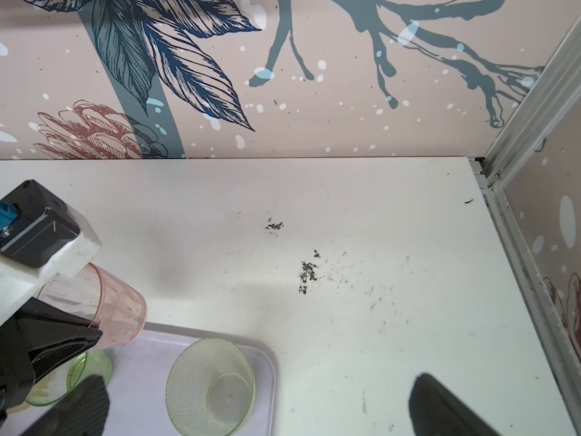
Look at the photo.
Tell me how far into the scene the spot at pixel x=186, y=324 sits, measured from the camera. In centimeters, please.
Depth: 41.5 cm.
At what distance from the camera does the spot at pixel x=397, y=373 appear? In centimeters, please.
The depth is 39.1 cm.
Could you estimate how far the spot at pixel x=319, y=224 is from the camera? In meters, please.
0.500 m, roughly.
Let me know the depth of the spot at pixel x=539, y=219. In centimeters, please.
Roughly 51.0 cm.
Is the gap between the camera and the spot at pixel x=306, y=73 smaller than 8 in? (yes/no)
No
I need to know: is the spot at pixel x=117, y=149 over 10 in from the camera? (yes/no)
Yes
